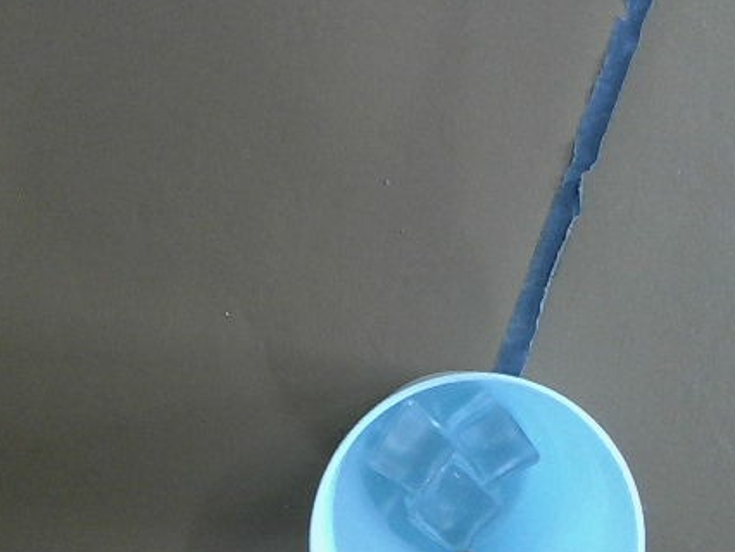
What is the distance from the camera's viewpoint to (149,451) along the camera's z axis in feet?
0.897

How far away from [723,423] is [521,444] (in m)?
0.072

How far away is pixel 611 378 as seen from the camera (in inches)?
10.65

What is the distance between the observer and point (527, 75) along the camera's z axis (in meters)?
0.270

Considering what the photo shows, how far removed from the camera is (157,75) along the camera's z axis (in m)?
0.272

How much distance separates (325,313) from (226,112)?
7.5cm

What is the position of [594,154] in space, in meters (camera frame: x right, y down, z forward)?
(0.078, -0.042, 0.270)

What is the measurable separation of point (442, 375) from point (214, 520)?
9.0 centimetres

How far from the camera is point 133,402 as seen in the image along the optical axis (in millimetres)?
273

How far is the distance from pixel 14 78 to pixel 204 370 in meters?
0.117

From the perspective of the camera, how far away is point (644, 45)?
0.881 feet

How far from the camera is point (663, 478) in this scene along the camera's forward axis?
271mm

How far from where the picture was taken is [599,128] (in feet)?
0.884

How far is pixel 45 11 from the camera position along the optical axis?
0.272 meters

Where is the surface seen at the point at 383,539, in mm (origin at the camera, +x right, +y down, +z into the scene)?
(5, 82, 257)

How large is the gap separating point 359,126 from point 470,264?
6.0cm

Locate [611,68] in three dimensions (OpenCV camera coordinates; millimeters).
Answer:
(84, -71, 269)

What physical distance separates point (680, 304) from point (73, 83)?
8.62 inches
